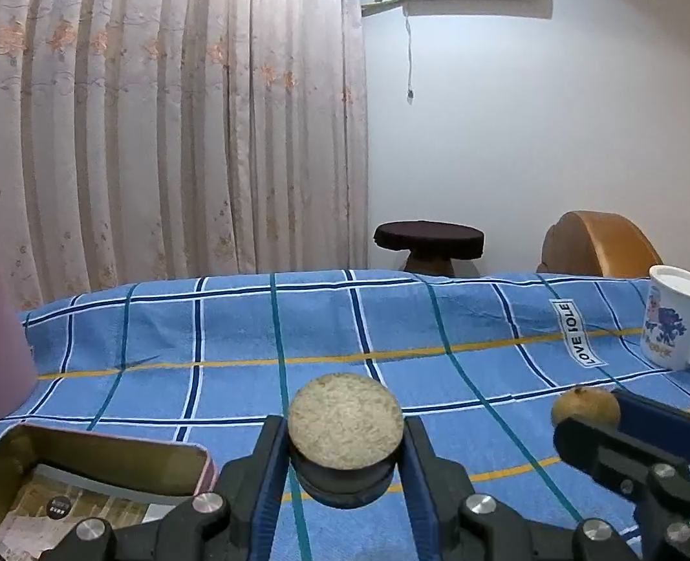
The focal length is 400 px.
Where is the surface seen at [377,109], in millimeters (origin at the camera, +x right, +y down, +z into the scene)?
(221, -1156, 2494)

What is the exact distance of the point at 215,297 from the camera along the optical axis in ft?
1.246

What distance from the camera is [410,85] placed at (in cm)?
239.0

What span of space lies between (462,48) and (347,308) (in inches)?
98.19

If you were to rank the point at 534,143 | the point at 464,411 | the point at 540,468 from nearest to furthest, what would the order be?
the point at 540,468
the point at 464,411
the point at 534,143

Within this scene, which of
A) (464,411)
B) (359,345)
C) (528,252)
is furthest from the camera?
(528,252)

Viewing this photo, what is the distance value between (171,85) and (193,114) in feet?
0.501

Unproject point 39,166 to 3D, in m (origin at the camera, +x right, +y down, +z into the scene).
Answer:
(-0.766, -0.316, 0.761)

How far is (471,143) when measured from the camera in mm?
2373

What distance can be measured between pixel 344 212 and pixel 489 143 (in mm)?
1037

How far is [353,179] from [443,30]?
1.213 meters

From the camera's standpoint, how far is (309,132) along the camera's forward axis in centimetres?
198.5

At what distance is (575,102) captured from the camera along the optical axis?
2010mm

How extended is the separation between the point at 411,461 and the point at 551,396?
0.852ft

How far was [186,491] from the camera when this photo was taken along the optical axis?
18.9 centimetres

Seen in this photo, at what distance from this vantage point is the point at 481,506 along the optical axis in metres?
0.071

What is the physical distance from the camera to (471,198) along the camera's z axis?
246.8 cm

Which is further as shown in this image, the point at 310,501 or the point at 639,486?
the point at 310,501

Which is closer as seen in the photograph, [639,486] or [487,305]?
[639,486]

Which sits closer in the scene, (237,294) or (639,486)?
(639,486)

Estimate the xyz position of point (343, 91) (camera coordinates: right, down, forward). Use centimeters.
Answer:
(-0.8, -113.6, 219.5)

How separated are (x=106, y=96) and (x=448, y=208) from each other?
2112 mm

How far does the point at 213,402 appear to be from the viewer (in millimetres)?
293
